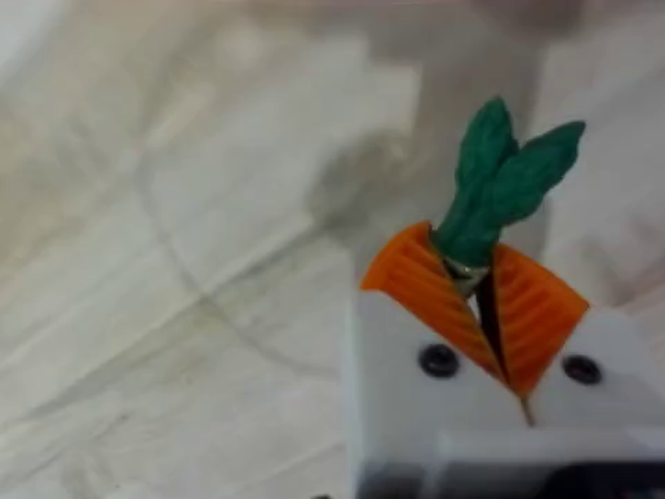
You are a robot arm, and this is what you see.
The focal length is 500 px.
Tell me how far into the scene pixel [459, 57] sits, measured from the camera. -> Around 0.282 m.
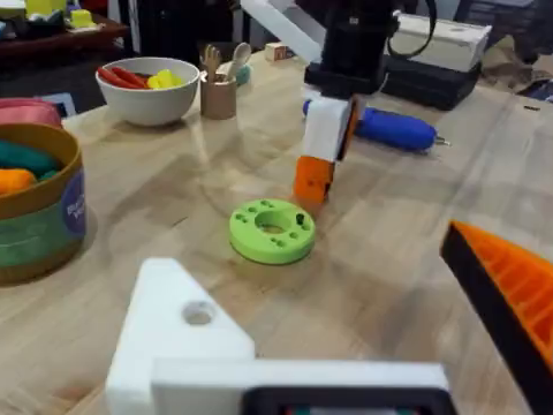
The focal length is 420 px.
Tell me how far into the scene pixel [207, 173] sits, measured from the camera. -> Around 0.540 m.
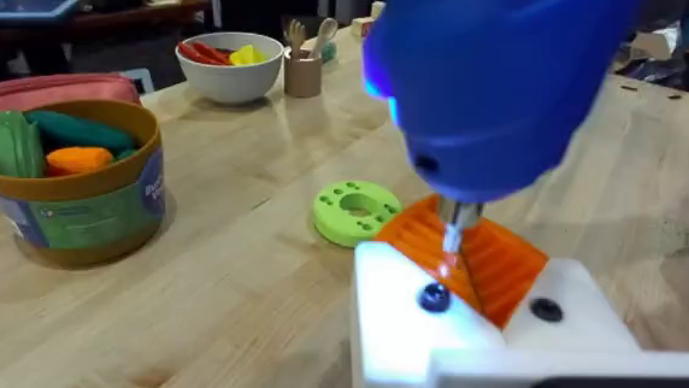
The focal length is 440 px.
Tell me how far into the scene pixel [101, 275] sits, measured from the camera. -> Around 0.369 m.
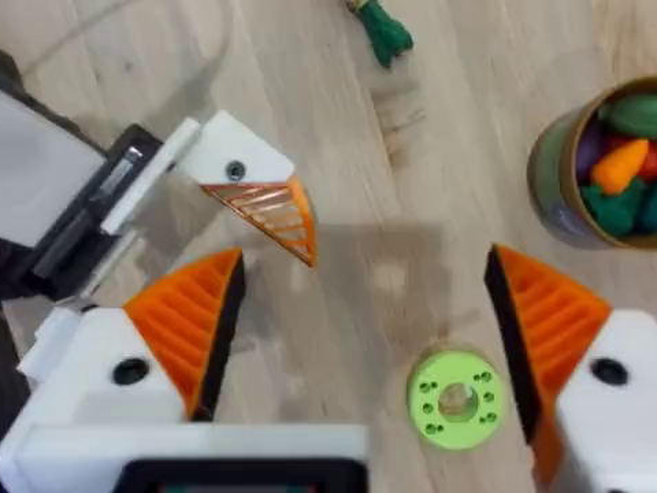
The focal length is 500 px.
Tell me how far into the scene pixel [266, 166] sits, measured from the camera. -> Around 0.274 m.
